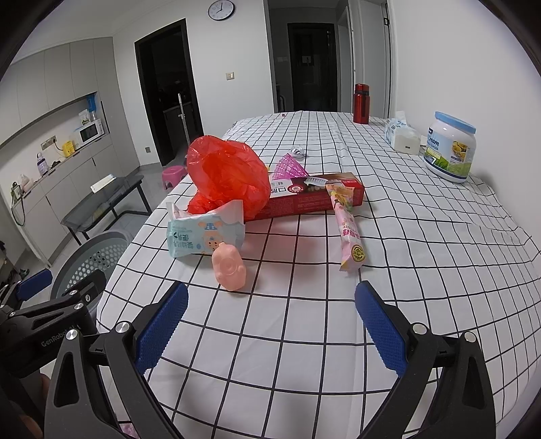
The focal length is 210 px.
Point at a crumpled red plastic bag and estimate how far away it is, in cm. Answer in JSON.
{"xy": [230, 176], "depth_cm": 19.5}
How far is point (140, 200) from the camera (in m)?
1.953
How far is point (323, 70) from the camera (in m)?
2.635
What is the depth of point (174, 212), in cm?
23.5
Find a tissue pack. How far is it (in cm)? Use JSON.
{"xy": [402, 135], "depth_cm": 47.1}
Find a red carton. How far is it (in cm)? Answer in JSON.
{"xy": [311, 199], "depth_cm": 29.2}
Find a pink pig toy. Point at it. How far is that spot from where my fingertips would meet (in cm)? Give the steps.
Where the fingertips would meet: at (273, 288), depth ≈ 12.9 cm
Pink pig toy: at (230, 267), depth ≈ 20.7 cm
Forward = object depth − fingertip depth = 20.7 − 12.9 = 7.8 cm
Right of the fingertips ≈ -4.3 cm
Down from the fingertips ≈ 0.1 cm
Distance = √(forward² + right² + down²) = √(7.8² + (-4.3)² + 0.1²) = 8.9 cm
